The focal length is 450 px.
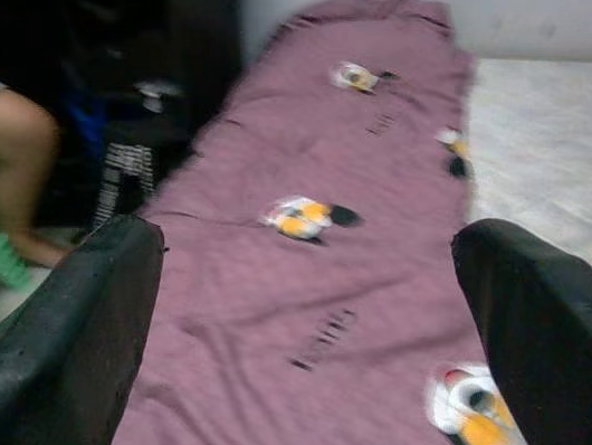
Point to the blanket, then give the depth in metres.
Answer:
(342, 277), 0.562 metres

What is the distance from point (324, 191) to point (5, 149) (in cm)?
68.4

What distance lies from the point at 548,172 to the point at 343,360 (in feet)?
1.682

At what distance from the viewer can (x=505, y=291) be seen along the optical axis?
0.084 metres

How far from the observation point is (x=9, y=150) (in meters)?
0.917

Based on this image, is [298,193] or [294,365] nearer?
[294,365]

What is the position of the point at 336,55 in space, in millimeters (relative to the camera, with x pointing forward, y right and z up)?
(1038, 94, 383)

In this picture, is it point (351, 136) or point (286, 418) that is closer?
point (286, 418)

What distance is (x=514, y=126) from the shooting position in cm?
87.9

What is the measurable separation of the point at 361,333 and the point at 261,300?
0.398 ft

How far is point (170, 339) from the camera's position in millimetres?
507

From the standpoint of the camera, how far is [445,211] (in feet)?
2.126

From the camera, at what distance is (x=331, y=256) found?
0.593 m

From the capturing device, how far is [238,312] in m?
0.529

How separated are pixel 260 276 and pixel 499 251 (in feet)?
1.630

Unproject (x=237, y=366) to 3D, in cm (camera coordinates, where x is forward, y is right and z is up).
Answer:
(47.2, -6.0, -14.7)

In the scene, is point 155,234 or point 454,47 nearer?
point 155,234

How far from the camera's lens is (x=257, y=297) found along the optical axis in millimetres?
546
